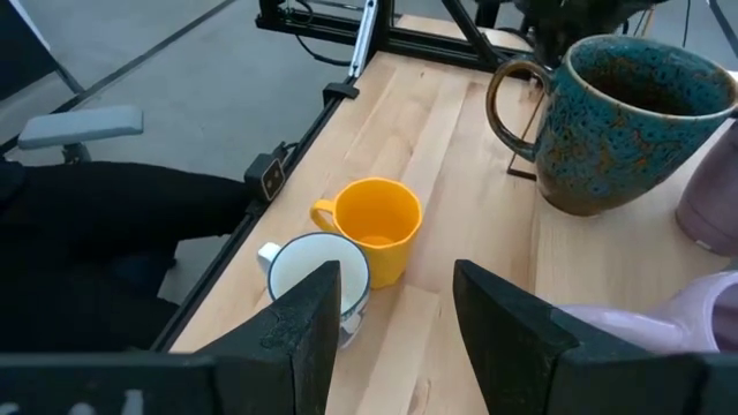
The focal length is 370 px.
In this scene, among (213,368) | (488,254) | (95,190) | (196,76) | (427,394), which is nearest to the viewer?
(213,368)

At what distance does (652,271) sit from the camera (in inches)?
10.77

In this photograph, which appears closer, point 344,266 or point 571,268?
point 571,268

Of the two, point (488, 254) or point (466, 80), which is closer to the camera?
point (488, 254)

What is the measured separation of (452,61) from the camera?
72.7 cm

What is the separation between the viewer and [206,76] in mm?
2206

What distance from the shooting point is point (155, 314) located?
595mm

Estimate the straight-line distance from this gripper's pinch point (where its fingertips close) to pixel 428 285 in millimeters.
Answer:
331

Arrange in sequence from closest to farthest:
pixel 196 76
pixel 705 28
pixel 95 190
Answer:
1. pixel 95 190
2. pixel 196 76
3. pixel 705 28

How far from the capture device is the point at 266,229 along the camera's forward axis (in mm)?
472

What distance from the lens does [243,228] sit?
46.9cm

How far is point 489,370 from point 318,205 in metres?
0.325

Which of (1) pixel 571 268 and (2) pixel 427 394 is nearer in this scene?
(1) pixel 571 268

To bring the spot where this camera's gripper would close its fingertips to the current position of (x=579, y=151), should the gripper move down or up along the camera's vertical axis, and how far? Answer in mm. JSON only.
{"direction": "up", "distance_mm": 58}

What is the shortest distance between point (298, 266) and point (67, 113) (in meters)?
0.739

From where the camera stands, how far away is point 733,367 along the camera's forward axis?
35 millimetres

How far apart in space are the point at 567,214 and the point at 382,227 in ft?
0.638

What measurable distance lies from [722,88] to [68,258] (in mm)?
823

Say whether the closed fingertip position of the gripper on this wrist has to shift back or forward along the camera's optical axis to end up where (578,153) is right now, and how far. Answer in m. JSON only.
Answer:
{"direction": "forward", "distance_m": 0.144}

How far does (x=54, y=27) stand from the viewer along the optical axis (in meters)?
2.556

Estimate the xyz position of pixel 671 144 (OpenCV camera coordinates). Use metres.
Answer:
(0.181, -0.039, 0.220)

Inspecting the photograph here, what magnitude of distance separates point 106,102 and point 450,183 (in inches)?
87.92

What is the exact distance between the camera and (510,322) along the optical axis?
7.3cm

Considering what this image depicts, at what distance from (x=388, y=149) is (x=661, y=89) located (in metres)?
0.352

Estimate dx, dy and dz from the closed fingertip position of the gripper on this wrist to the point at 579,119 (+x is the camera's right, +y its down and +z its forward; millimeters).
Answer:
(127, -78, 131)

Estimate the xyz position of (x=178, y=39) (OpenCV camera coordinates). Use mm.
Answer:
(-1263, -1144, 2483)

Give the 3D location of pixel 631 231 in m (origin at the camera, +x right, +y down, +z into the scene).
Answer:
(0.212, 0.017, 0.297)
